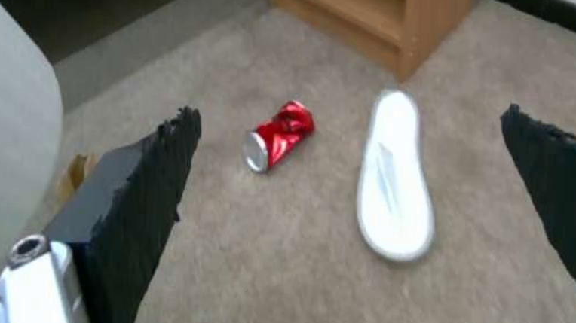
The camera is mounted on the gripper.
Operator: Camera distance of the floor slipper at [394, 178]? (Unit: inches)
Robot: 21.2 in
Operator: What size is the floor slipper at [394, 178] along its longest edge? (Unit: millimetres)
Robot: 243 mm
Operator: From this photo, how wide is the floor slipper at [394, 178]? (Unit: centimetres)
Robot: 10.1 cm
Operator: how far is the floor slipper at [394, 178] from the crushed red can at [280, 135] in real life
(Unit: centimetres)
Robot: 19.1 cm
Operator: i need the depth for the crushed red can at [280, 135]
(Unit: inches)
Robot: 23.6 in
